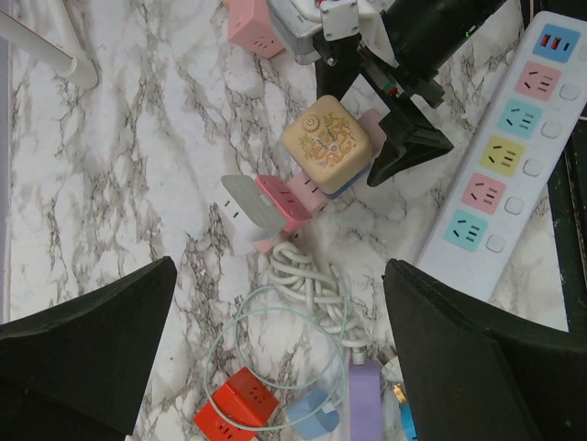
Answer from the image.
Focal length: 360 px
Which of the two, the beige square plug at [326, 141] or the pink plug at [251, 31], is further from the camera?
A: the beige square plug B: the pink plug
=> B
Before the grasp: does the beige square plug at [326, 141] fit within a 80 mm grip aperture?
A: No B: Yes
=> B
